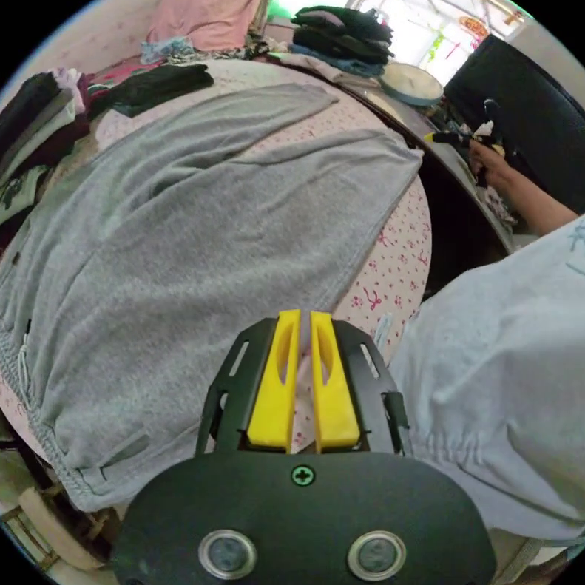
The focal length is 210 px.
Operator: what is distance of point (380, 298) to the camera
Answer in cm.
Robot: Around 33.4 cm.
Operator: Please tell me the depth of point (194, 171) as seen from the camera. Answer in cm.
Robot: The depth is 30.9 cm.
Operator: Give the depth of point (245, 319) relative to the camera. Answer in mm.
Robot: The depth is 257 mm.
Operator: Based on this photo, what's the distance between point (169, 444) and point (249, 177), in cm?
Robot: About 41.9 cm.
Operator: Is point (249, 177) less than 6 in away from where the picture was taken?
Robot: No.
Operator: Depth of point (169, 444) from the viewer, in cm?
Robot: It's roughly 17.8 cm from the lens.
